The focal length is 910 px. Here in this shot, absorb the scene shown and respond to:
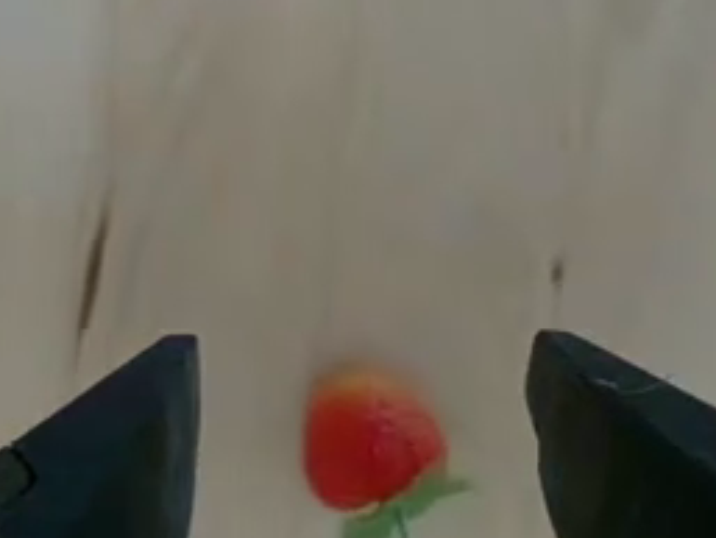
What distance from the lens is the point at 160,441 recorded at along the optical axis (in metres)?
0.083

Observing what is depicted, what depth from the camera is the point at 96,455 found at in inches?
2.83

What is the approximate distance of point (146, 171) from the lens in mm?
159

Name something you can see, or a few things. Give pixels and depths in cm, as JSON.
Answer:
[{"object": "strawberry", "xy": [369, 444], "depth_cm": 16.6}]

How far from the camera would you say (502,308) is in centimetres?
17.6

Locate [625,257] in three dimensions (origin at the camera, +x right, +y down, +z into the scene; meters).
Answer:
(0.051, -0.002, 0.180)

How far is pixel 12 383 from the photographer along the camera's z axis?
0.159 m

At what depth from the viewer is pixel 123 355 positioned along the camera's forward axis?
0.162 meters

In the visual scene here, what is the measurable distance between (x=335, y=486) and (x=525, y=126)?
0.075 m

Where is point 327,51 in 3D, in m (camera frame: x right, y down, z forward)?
(-0.006, -0.040, 0.162)

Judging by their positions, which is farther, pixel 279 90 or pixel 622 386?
pixel 279 90

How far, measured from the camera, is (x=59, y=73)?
0.153m

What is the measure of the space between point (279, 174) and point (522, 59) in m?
0.050

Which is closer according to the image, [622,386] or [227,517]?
[622,386]

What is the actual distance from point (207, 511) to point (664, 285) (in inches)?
3.85

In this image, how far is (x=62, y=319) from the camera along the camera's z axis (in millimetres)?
160

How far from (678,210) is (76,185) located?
11.4 centimetres

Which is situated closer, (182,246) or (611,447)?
(611,447)
